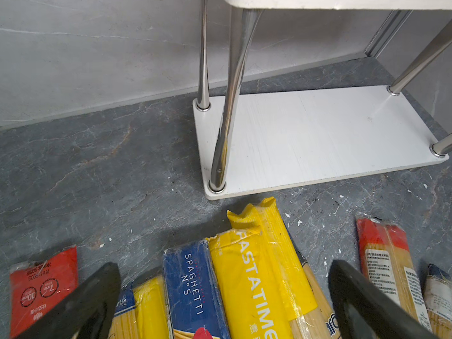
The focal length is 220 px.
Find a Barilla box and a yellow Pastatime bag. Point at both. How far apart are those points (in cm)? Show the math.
Barilla box: at (201, 333), depth ~ 25.7 cm
Yellow Pastatime bag: at (261, 332), depth ~ 26.1 cm
Difference across the image ~ 7.2 cm
Depth difference = 26.1 - 25.7 = 0.4 cm
Total distance = sqrt(difference across the image**2 + depth difference**2) = sqrt(7.2**2 + 0.4**2) = 7.2 cm
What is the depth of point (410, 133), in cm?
45.7
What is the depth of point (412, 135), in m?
0.453
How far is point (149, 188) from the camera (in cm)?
40.3
